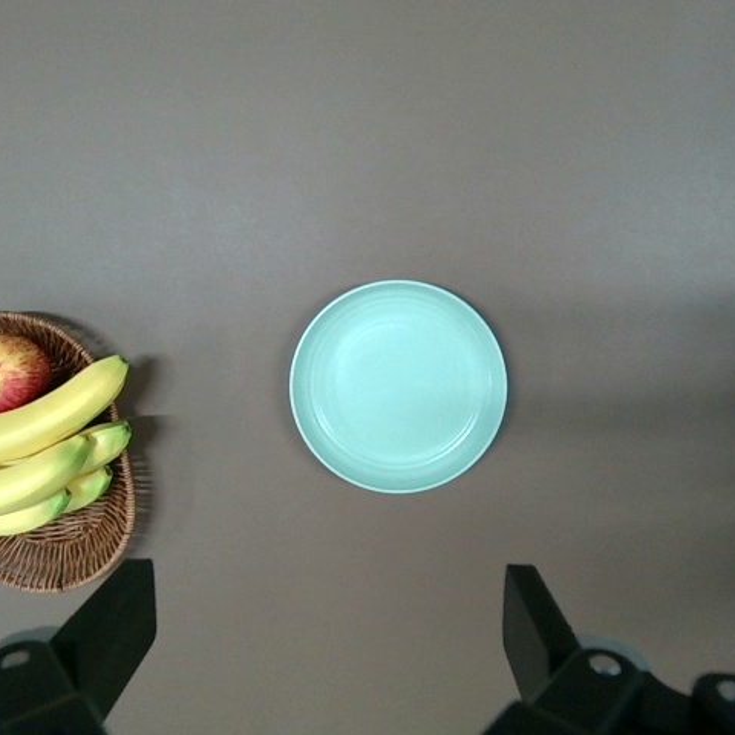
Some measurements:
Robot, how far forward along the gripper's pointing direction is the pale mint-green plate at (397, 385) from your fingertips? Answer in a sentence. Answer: In the gripper's forward direction, the gap from the tips to the pale mint-green plate at (397, 385) measures 40.2 cm.
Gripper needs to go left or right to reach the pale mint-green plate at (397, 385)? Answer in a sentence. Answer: The pale mint-green plate at (397, 385) lies to the gripper's right.
